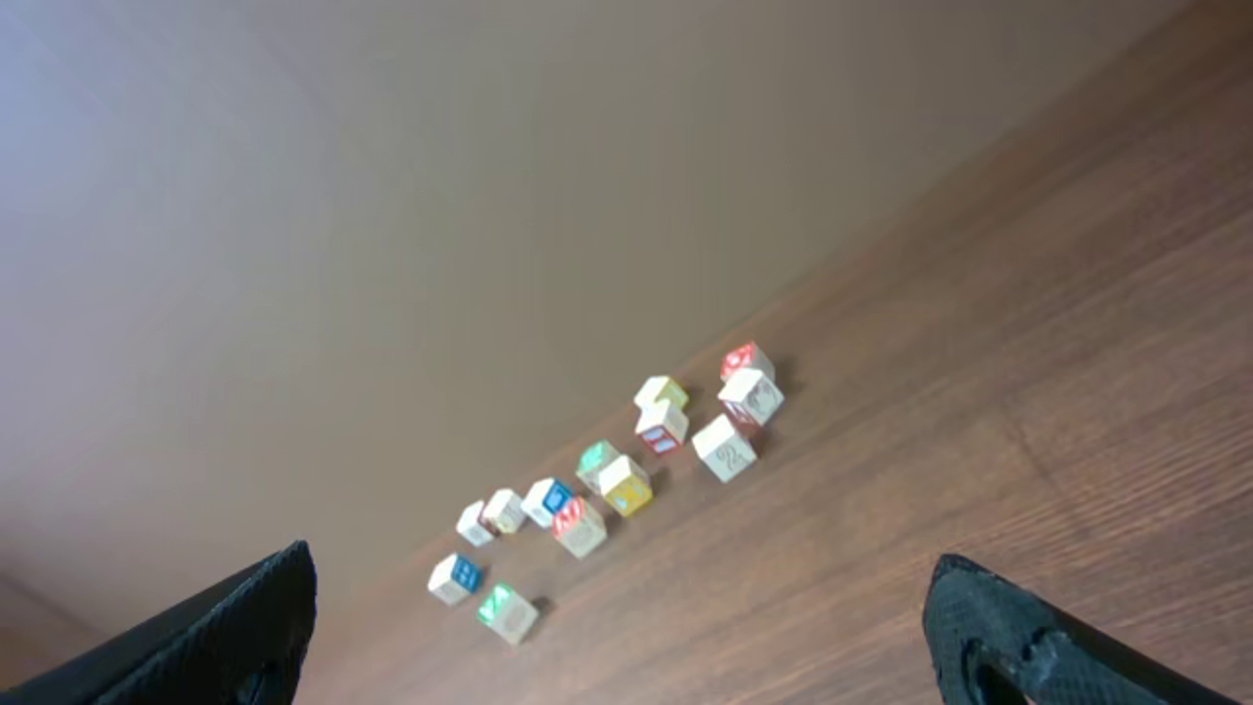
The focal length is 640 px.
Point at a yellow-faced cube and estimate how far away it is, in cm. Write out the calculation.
Position in the image: (623, 478)
Opposite edges: (607, 468), (643, 504)
Apparent size = sqrt((643 - 607)**2 + (504 - 468)**2) = 51 px
True size ~ 4.0 cm
Depth = focal length * true size / apparent size = 640 * 4.0 / 51 = 50.2 cm
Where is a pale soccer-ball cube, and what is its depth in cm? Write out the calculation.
Position in the image: (725, 451)
Opposite edges: (707, 427), (740, 471)
Apparent size = sqrt((740 - 707)**2 + (471 - 427)**2) = 55 px
True size ~ 3.8 cm
Depth = focal length * true size / apparent size = 640 * 3.8 / 55 = 44.2 cm
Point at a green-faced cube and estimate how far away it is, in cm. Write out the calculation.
Position in the image: (506, 613)
Opposite edges: (487, 598), (529, 630)
Apparent size = sqrt((529 - 487)**2 + (630 - 598)**2) = 53 px
True size ~ 4.0 cm
Depth = focal length * true size / apparent size = 640 * 4.0 / 53 = 48.3 cm
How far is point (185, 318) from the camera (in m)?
0.649
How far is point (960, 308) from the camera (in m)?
0.408
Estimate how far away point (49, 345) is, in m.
0.665
